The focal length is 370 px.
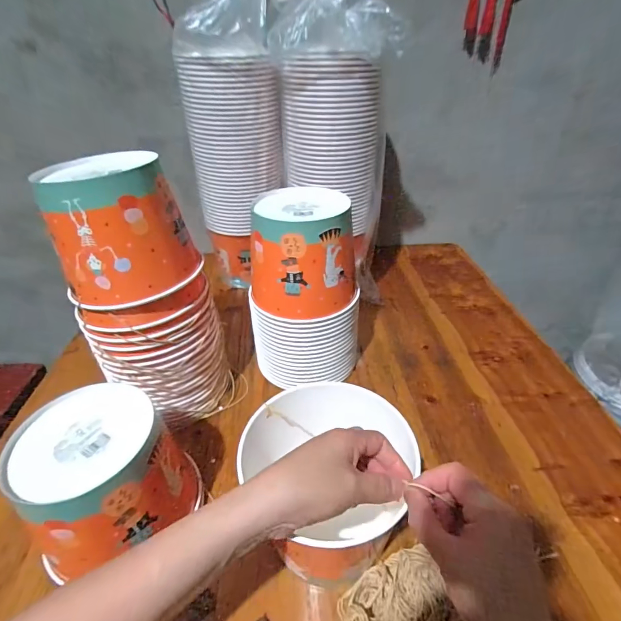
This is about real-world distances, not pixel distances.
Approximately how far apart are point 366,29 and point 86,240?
0.463 metres

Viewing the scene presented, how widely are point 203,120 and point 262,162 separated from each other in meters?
0.115

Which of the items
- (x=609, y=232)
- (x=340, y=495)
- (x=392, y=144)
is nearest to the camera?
(x=340, y=495)

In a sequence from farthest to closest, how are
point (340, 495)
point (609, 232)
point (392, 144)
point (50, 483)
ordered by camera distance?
point (609, 232) → point (392, 144) → point (50, 483) → point (340, 495)

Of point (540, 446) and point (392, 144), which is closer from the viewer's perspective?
point (540, 446)

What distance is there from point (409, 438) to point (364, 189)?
470 mm

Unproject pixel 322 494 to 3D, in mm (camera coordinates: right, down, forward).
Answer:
(8, 125, 254)

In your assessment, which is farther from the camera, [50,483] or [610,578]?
[610,578]

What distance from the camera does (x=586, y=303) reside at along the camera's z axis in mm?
1146

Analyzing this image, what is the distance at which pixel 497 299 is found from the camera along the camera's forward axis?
0.743 m

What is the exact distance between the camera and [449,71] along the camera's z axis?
0.761 metres

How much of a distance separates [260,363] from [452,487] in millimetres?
377

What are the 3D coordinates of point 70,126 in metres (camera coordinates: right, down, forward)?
(-0.504, -0.386, 0.785)

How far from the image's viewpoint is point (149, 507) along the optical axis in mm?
352

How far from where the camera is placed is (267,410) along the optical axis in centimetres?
39.2

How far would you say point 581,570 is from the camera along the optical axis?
1.213 ft

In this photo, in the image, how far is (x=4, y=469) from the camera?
32.6cm

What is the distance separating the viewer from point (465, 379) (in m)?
0.577

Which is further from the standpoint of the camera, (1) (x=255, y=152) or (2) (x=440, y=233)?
(2) (x=440, y=233)

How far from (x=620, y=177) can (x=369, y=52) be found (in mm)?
862

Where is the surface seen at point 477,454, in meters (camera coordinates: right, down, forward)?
(0.215, 0.185, 0.479)

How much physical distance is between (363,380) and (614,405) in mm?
805

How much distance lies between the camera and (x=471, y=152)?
2.869 feet
